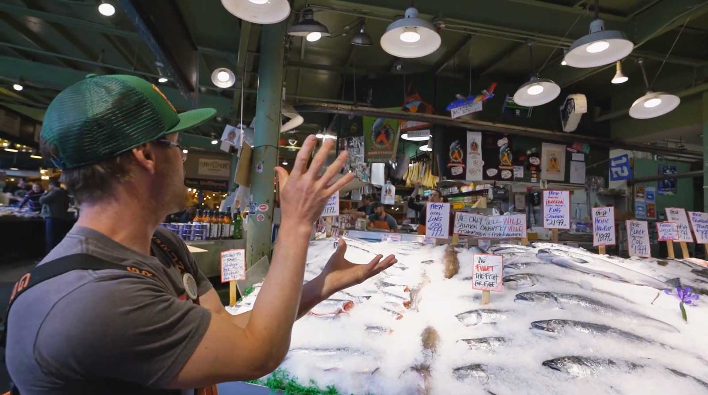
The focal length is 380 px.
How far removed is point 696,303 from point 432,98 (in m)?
6.20

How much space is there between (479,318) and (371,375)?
830mm

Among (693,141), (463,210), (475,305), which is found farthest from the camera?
(693,141)

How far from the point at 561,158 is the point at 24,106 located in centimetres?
1486

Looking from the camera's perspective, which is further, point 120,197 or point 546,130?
point 546,130

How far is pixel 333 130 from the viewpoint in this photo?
9859 mm

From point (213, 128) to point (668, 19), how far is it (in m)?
12.5

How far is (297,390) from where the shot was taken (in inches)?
74.5

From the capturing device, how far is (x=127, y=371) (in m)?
0.70

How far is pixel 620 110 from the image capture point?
7859 mm

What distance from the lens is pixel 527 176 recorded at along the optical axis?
8336mm

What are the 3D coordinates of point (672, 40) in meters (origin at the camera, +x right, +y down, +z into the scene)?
(5.46, -2.68, 6.45)

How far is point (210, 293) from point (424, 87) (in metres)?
7.61

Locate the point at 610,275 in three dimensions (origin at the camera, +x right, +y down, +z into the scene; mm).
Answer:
(2004, 609, 2941)

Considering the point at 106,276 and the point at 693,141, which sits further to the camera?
the point at 693,141

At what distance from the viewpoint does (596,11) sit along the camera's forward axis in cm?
402

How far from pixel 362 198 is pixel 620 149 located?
22.2ft

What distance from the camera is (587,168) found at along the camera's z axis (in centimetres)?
873

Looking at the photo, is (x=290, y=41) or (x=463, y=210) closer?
(x=290, y=41)

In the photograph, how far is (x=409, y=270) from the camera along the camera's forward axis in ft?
10.8

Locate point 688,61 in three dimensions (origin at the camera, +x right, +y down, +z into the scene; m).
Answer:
(5.61, -2.28, 6.30)

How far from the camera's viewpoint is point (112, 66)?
6836mm

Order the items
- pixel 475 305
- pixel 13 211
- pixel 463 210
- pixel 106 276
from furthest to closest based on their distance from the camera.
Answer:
1. pixel 13 211
2. pixel 463 210
3. pixel 475 305
4. pixel 106 276
